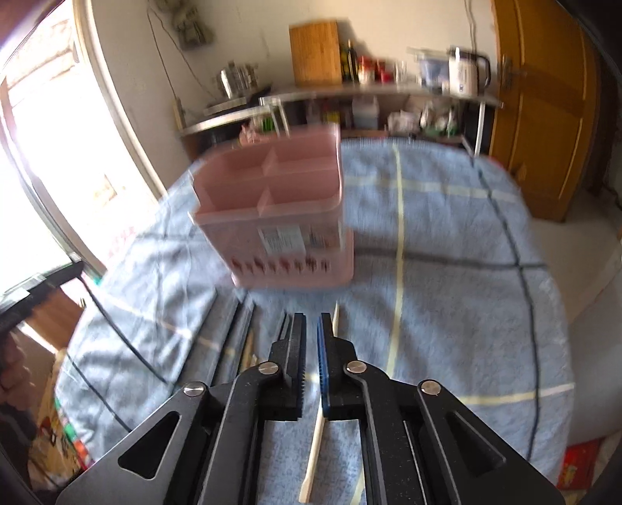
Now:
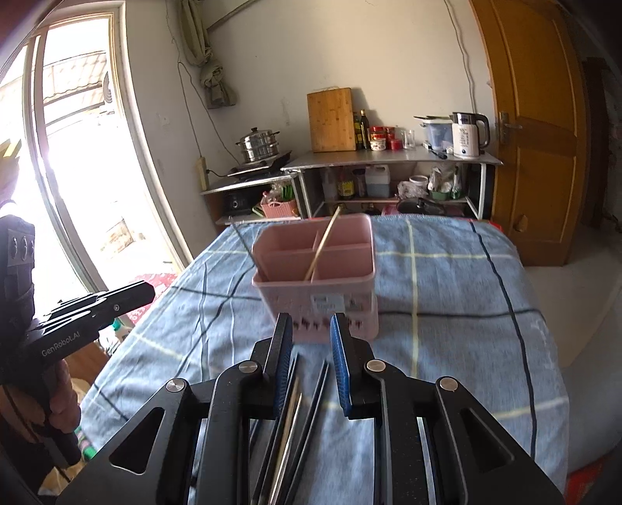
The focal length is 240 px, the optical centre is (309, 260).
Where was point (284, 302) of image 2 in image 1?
[231, 239]
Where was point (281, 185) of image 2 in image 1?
[261, 119]
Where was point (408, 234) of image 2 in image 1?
[395, 161]
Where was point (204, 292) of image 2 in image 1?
[165, 237]
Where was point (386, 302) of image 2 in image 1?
[365, 237]
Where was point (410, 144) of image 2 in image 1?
[401, 77]
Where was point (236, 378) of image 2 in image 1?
on the gripper
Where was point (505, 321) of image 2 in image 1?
[511, 276]
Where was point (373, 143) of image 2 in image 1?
[361, 73]
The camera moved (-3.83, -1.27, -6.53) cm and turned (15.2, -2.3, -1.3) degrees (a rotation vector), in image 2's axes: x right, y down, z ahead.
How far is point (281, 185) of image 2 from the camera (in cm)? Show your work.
Same point in image 1: (261, 119)
Lens distortion: too large to triangulate
Depth ≈ 140.3 cm
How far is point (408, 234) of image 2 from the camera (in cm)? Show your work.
Same point in image 1: (395, 161)
Lens distortion: too large to triangulate
Depth ≈ 49.3 cm
